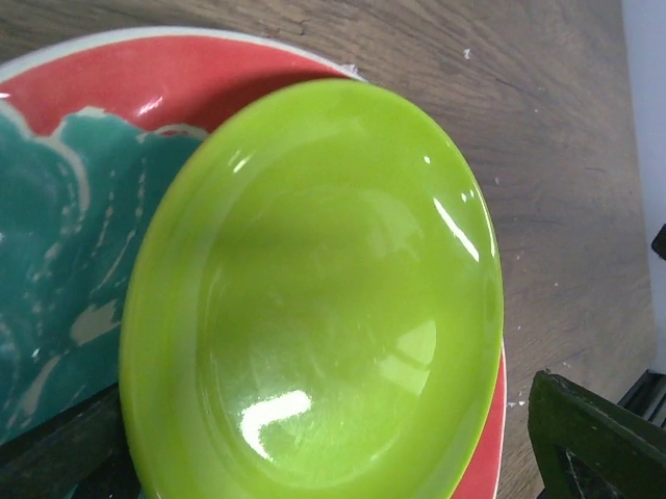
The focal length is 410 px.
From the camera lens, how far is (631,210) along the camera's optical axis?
52.4cm

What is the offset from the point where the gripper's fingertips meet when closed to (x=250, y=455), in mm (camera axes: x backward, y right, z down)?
(-15, -24, 21)

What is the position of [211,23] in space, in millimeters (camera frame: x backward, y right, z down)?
(-143, -44, -81)

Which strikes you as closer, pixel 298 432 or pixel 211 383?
pixel 211 383

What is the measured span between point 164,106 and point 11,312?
55mm

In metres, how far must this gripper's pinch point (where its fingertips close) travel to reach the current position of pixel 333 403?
0.043

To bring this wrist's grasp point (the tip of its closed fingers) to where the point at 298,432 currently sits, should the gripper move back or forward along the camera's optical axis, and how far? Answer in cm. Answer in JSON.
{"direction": "forward", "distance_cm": 3.0}

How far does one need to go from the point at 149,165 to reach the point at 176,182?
0.016 m

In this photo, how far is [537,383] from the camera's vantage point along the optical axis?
90 millimetres

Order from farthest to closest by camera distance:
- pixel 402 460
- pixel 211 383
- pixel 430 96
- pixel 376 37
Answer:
1. pixel 430 96
2. pixel 376 37
3. pixel 402 460
4. pixel 211 383

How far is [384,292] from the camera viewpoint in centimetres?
15.4

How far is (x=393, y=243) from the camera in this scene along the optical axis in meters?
0.156

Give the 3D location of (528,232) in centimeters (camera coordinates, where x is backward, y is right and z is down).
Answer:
(-30.7, 14.4, -1.6)

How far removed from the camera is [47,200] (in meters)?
0.082

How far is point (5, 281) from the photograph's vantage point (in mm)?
78

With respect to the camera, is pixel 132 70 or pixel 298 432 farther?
pixel 298 432

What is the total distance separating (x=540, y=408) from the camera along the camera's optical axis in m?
0.089

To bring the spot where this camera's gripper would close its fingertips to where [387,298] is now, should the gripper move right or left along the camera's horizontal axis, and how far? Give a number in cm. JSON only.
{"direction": "right", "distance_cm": 1.8}

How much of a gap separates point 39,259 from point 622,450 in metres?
0.112

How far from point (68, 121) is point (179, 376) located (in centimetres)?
5.9

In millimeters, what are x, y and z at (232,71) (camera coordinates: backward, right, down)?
(-106, -27, -48)

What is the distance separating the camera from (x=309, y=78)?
12.2 centimetres

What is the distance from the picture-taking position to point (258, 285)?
0.119 meters

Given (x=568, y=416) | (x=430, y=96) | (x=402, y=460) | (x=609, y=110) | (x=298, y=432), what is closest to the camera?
(x=568, y=416)

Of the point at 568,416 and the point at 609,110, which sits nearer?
the point at 568,416

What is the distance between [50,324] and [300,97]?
80mm

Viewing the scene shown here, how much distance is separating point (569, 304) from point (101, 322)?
367mm
